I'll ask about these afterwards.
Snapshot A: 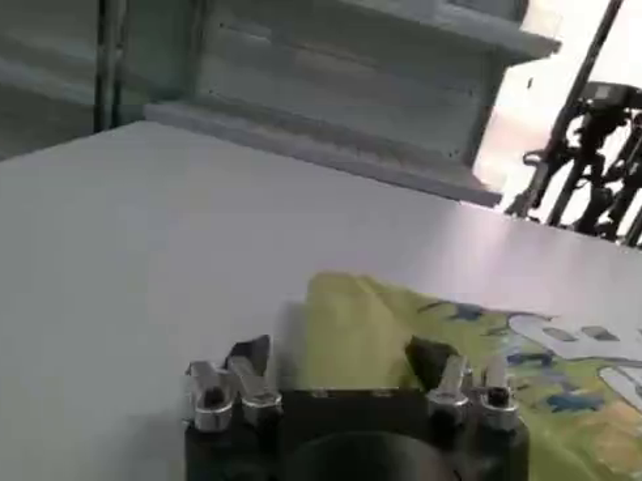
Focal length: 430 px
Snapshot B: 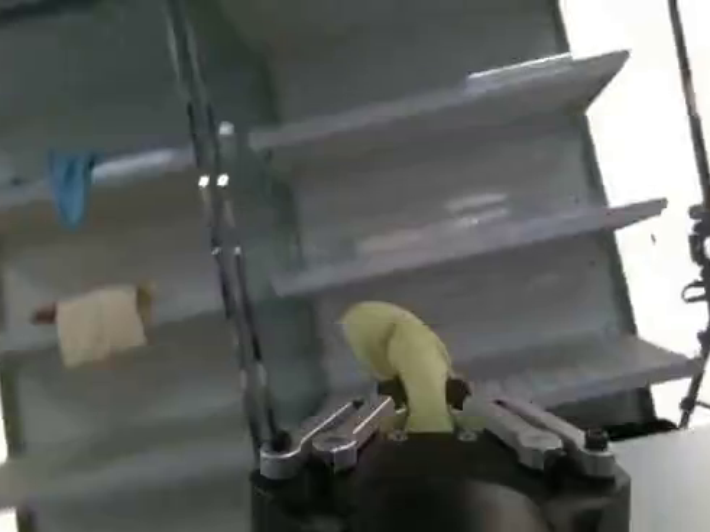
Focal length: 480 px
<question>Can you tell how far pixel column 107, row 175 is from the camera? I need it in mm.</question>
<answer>Approx. 1167 millimetres.</answer>
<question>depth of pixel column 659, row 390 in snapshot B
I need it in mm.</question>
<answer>Approx. 1295 millimetres.</answer>
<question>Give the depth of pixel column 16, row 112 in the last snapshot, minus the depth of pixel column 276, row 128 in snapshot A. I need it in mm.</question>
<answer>270 millimetres.</answer>
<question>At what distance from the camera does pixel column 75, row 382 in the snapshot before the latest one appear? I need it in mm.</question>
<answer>Approx. 176 millimetres.</answer>
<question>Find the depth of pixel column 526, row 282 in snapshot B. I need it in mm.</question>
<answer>Approx. 1363 millimetres.</answer>
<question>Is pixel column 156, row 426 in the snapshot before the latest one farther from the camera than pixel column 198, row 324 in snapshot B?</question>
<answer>No.</answer>
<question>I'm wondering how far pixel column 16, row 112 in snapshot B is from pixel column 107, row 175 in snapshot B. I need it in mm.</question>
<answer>Approx. 496 millimetres.</answer>
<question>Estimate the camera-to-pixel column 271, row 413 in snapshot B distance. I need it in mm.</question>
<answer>Approx. 990 millimetres.</answer>
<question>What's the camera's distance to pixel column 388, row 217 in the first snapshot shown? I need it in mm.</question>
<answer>Approx. 489 millimetres.</answer>
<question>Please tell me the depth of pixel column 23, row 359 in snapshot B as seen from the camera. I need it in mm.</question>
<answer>Approx. 1544 millimetres.</answer>
